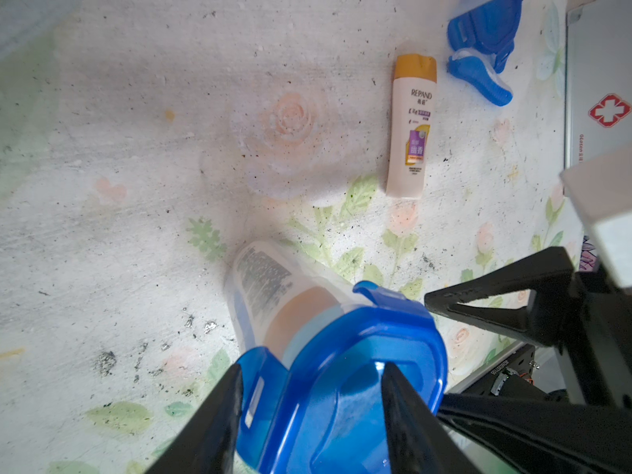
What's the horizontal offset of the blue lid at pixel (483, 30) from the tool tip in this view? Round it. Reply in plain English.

Compared with the fingertips, the blue lid at pixel (483, 30) sits off to the side by 18 centimetres right.

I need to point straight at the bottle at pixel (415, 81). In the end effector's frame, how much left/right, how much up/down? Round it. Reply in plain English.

The in-plane displacement from the gripper axis to the bottle at pixel (415, 81) amounts to 9 centimetres right and 9 centimetres up.

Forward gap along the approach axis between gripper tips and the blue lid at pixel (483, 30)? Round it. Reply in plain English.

In the gripper's forward direction, the gap from the tips to the blue lid at pixel (483, 30) measures 28 centimetres.

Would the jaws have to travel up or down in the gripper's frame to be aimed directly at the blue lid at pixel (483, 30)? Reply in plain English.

In gripper coordinates, the vertical direction toward the blue lid at pixel (483, 30) is up.

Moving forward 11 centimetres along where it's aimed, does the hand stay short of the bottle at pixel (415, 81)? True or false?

True.

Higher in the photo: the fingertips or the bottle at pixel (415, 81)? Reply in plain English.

In the photo, the bottle at pixel (415, 81) appears higher than the fingertips.

